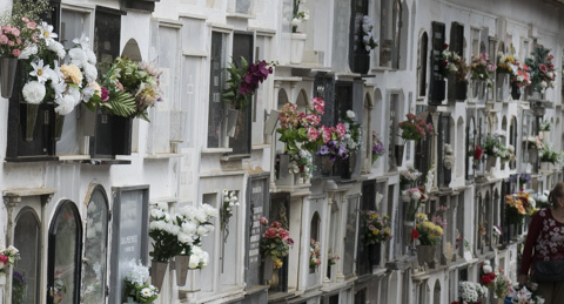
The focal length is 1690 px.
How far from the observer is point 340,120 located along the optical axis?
1903 centimetres

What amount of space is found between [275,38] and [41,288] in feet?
20.1

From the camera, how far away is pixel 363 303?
2127 cm

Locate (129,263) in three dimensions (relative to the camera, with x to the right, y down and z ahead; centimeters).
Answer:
(-121, 89, 1347)

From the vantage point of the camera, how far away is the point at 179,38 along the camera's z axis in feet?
47.0

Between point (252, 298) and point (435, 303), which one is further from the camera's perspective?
point (435, 303)

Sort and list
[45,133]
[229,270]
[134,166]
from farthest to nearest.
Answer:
1. [229,270]
2. [134,166]
3. [45,133]

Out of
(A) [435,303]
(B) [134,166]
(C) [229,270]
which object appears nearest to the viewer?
(B) [134,166]

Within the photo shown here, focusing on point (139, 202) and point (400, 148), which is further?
point (400, 148)

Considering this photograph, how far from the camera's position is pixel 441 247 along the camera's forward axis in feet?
80.6

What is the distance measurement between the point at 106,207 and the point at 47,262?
137 centimetres

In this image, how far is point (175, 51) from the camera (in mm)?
14284

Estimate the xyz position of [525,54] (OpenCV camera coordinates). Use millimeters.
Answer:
(4367, -1756, 30654)

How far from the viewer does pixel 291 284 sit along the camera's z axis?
58.8 ft

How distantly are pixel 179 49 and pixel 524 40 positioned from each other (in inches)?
664

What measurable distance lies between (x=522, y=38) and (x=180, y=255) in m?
17.0

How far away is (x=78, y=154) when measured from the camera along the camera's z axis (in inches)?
472

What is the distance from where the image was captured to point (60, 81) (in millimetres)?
10615

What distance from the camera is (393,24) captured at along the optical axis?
21.1 m

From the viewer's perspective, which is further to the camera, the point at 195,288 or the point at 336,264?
the point at 336,264

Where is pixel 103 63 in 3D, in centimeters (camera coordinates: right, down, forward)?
(-131, -65, 1235)

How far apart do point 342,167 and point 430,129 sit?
4305mm

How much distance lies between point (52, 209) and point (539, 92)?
21.0 metres
